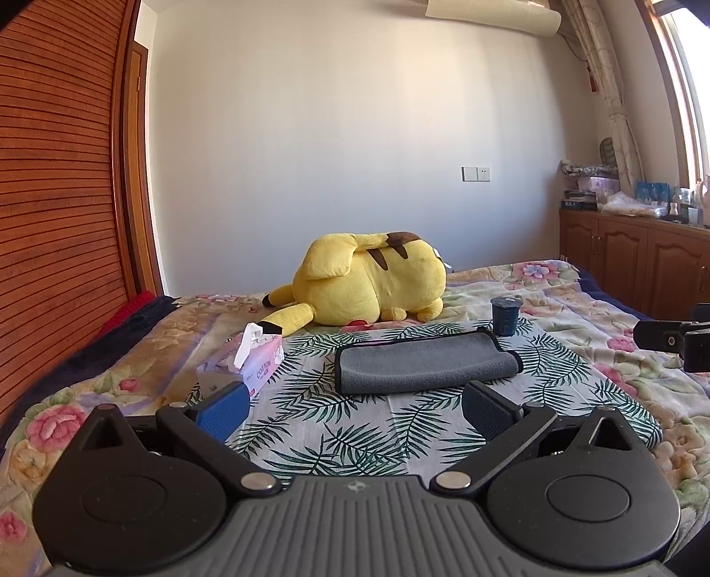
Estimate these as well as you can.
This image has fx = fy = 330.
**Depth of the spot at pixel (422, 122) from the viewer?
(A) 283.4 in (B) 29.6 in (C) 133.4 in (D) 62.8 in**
D

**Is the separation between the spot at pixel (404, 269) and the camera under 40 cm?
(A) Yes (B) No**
B

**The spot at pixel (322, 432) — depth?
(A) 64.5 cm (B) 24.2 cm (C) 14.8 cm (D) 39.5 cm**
D

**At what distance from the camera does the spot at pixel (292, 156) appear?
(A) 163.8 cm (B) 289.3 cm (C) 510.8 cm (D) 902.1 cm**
A

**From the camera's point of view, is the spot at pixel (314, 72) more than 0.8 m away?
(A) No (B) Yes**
B

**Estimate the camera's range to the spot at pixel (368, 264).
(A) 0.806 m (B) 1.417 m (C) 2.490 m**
A

